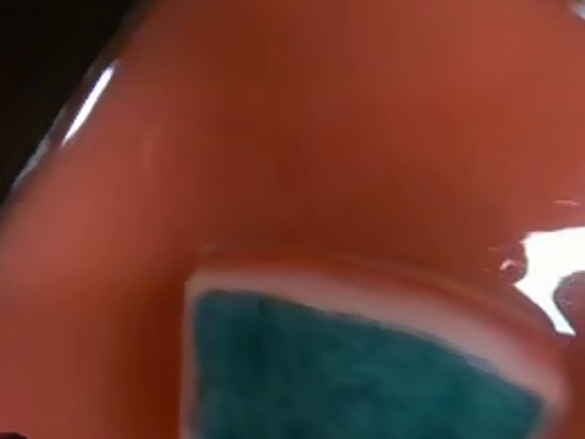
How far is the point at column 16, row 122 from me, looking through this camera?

Measured from the camera, the point at column 16, row 122 is 11.1 cm away.

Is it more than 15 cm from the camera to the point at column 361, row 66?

No

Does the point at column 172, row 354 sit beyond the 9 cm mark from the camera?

Yes

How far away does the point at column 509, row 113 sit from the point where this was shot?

The image puts the point at column 509, row 113 at a depth of 11.1 cm.

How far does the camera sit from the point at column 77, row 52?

Measured from the camera, the point at column 77, row 52 is 11.2 cm away.

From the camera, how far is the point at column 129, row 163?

Measured from the camera, the point at column 129, row 163 is 11.9 cm away.

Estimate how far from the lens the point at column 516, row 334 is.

Relative to the camera, the point at column 516, row 334 sits at a depth of 11.3 cm.

